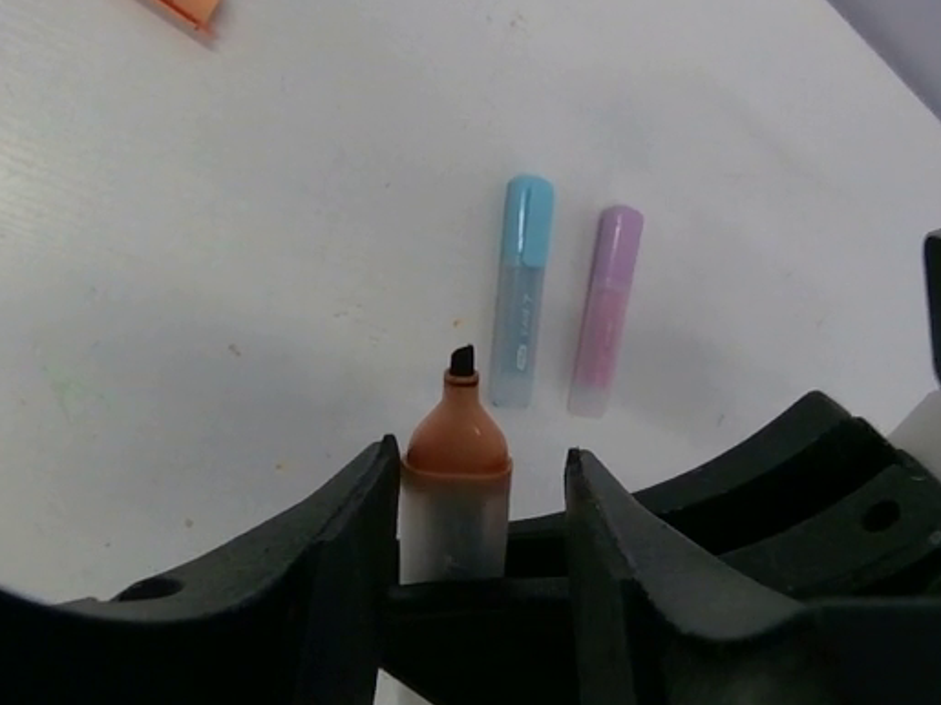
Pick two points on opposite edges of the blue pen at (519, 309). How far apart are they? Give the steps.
Physical size ≈ 11.7 cm
Opposite edges: (511, 405), (532, 176)
Size in the image = √((532 − 511)² + (405 − 176)²) = 230 px
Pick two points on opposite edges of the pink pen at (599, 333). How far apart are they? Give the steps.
Physical size ≈ 11.8 cm
Opposite edges: (584, 414), (624, 206)
Size in the image = √((624 − 584)² + (414 − 206)²) = 212 px
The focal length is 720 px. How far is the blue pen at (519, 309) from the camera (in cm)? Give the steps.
Distance from the camera = focal length × physical size ÷ size in the image = 720 × 11.7 ÷ 230 = 36.6 cm
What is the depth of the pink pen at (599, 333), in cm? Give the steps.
Distance from the camera = focal length × physical size ÷ size in the image = 720 × 11.8 ÷ 212 = 40.1 cm
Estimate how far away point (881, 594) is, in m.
0.13
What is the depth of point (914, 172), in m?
0.57
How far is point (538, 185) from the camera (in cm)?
35.6
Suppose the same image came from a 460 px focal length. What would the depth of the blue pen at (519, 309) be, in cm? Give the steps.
Distance from the camera = focal length × physical size ÷ size in the image = 460 × 11.7 ÷ 230 = 23.4 cm
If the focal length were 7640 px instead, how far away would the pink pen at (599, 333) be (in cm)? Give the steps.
Distance from the camera = focal length × physical size ÷ size in the image = 7640 × 11.8 ÷ 212 = 425.2 cm
